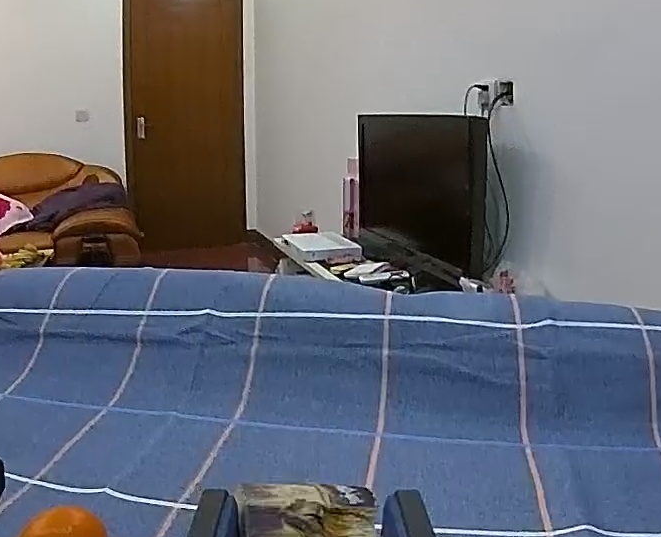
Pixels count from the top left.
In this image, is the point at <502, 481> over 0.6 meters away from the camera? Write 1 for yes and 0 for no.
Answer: 0
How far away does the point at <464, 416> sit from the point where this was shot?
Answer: About 0.37 meters
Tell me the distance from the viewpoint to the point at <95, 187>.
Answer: About 3.51 meters
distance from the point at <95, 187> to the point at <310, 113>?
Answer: About 1.37 meters
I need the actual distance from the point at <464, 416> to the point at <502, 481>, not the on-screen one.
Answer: About 0.07 meters
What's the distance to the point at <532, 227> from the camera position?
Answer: About 1.60 meters
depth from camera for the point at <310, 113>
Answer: About 3.26 meters
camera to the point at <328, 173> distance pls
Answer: About 3.08 meters
